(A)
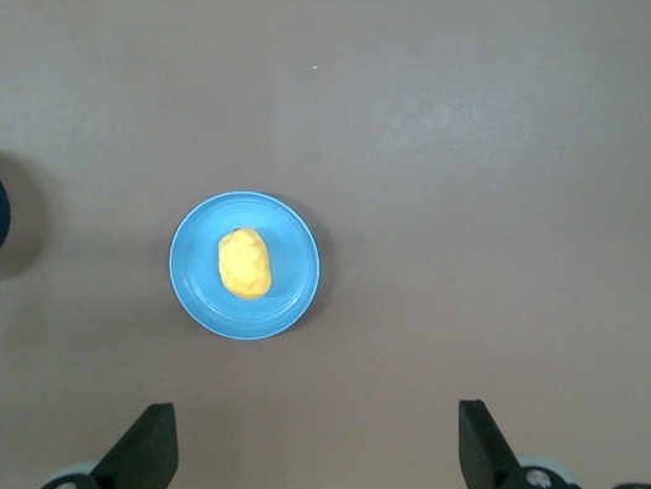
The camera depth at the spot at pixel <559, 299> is 63.2 cm.
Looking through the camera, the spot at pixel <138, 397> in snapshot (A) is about 69.9 cm away.
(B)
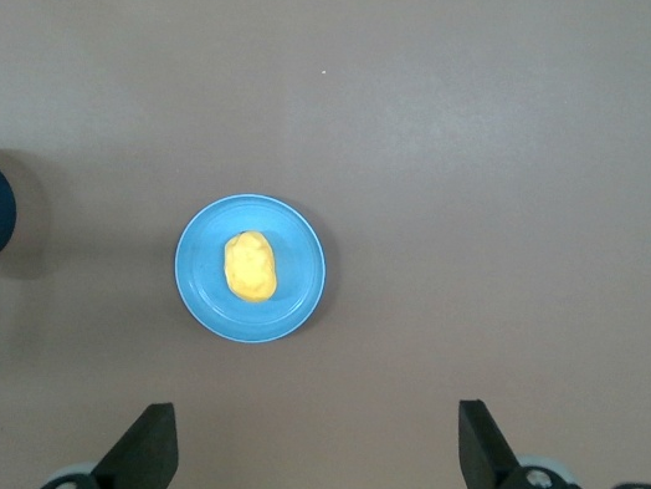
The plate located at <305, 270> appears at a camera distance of 63.7 cm.
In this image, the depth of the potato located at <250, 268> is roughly 59.8 cm.
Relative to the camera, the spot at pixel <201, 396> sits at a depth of 69.0 cm.
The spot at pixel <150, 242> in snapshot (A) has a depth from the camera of 66.2 cm.
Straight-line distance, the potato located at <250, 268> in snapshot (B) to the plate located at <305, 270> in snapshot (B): 7.6 cm.
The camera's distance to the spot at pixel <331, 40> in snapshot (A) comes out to 60.3 cm.
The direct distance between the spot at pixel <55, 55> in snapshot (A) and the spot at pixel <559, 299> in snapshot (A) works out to 73.9 cm.
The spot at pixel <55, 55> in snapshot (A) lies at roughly 63.2 cm from the camera.
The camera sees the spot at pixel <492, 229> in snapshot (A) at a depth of 62.5 cm.
